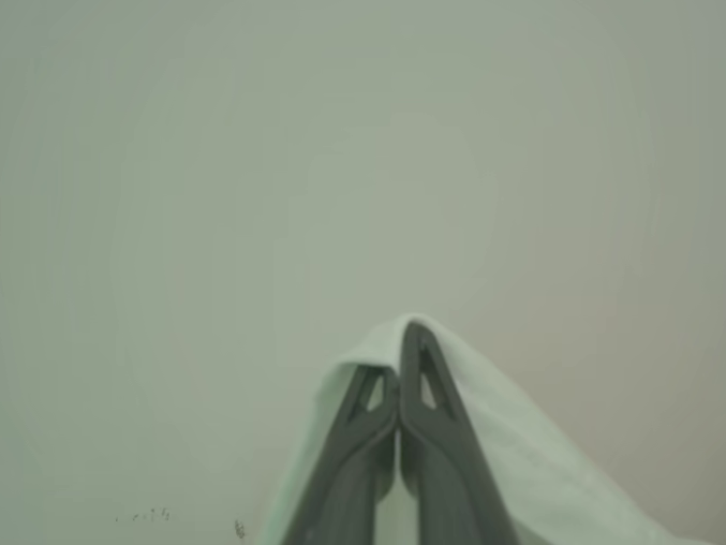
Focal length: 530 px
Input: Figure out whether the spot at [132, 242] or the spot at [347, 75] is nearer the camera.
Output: the spot at [132, 242]
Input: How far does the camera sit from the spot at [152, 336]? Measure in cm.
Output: 22.1 cm
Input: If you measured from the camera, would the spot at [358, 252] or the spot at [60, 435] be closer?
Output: the spot at [60, 435]
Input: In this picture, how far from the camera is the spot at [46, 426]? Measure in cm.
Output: 20.0 cm
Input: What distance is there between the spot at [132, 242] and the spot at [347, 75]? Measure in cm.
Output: 23.1 cm
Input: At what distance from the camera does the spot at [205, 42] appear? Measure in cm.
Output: 36.4 cm
